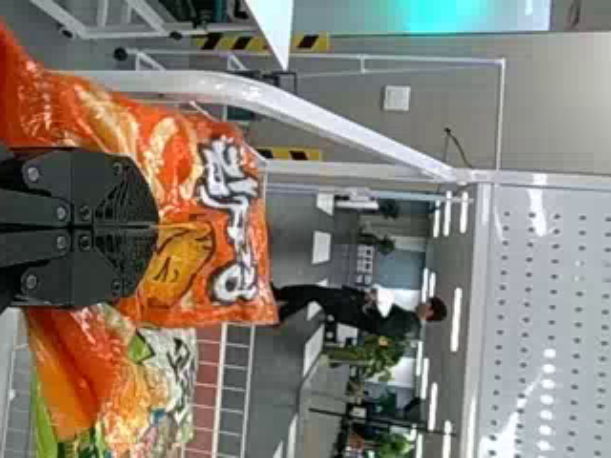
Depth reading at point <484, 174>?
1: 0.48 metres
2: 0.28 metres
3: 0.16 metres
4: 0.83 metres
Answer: 1: 0.48 metres
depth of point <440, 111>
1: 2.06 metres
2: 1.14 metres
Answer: 1: 2.06 metres
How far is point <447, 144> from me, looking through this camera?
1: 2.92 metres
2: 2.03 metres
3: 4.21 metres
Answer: 2: 2.03 metres
